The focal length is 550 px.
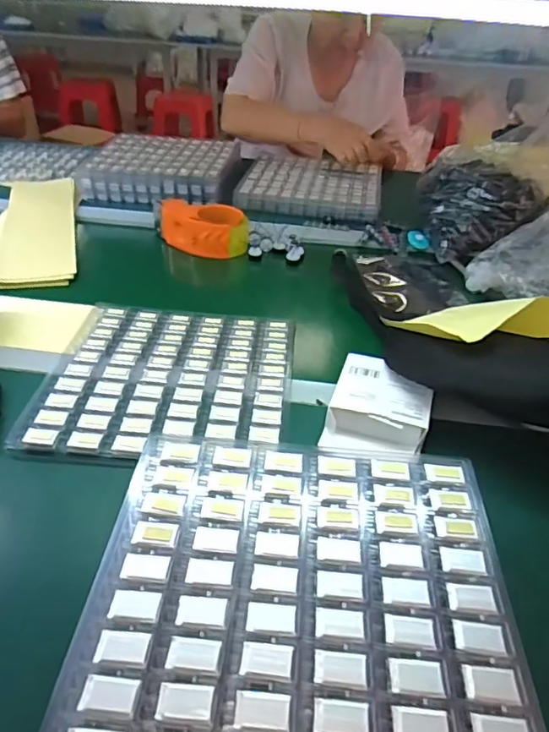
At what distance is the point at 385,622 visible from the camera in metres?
0.34

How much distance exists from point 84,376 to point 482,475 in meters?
0.46

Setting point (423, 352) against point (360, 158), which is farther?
point (360, 158)

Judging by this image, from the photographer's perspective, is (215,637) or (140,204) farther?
(140,204)

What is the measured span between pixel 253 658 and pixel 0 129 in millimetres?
1553

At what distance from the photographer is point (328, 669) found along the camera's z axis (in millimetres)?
317

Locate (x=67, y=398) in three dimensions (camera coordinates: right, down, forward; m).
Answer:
(-0.215, 0.034, 0.573)

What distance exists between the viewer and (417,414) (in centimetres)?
54.4

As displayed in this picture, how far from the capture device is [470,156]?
0.89 meters

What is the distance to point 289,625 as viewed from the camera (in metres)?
0.34

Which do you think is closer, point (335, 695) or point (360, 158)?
point (335, 695)

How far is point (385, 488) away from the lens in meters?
0.43

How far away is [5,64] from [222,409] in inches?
52.87

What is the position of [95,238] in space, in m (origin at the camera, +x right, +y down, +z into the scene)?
(-0.295, -0.210, 0.907)

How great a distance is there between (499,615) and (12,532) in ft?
1.29

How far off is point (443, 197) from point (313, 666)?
0.77 m

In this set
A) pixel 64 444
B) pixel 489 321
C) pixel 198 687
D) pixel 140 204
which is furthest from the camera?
pixel 140 204

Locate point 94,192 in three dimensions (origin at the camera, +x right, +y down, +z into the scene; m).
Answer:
(-0.336, -0.323, 1.022)

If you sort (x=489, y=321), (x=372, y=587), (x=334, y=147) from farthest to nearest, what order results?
(x=334, y=147)
(x=489, y=321)
(x=372, y=587)

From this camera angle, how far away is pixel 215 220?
0.88 metres

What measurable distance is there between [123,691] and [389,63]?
1.40 m

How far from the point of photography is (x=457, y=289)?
2.754 feet

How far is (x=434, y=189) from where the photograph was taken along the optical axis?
3.015 feet
